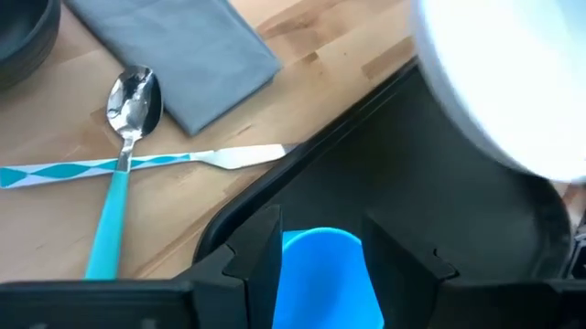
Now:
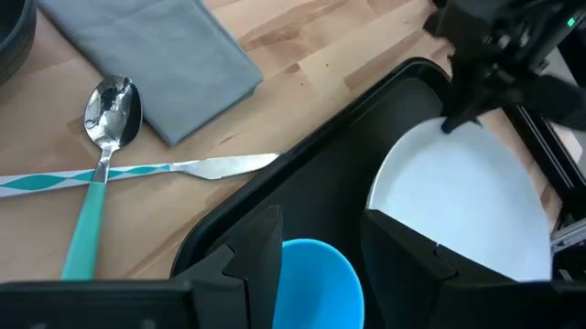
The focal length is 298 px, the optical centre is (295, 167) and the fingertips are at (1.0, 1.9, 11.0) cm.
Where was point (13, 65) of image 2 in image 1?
[37, 58]
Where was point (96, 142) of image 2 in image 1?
[119, 131]
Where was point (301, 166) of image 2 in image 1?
[317, 156]
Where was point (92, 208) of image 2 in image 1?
[115, 198]
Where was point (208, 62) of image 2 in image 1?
[226, 51]
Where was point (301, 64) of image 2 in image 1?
[319, 53]
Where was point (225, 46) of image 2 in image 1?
[243, 35]
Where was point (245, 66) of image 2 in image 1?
[263, 55]
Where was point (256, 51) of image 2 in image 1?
[274, 40]
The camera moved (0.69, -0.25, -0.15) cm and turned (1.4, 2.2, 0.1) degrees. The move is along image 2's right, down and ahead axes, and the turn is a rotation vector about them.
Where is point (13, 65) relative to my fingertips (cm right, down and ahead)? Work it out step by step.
Same point in image 1: (37, 58)
Lens distortion: small
Without the rotation = (37, 58) rotated by (-1.4, -2.2, -0.1) degrees = (19, 63)
Shift in x = 19 - 13 = 6 px, too small to triangulate
Depth ~ 17.6 cm
Right of the camera ~ -16.9 cm
Down from the camera ~ -6.1 cm
From the fingertips = (right, down, depth) - fingertips = (-16.9, -6.1, 17.6) - (1.0, 1.9, 11.0) = (-17.9, -8.0, 6.6) cm
Is that point where the fingertips would close? no
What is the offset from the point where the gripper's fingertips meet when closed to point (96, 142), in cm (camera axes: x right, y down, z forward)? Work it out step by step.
Same point in image 1: (119, 131)
Lens distortion: small
Without the rotation = (119, 131) rotated by (-1.4, -2.2, -0.1) degrees = (104, 138)
Shift in x = 104 - 96 = 8 px, too small to triangulate
Depth ~ 22.4 cm
Right of the camera ~ -15.2 cm
Down from the camera ~ -1.9 cm
From the fingertips = (right, down, depth) - fingertips = (-15.2, -1.9, 22.4) - (1.0, 1.9, 11.0) = (-16.2, -3.8, 11.4) cm
Is that point where the fingertips would close? no
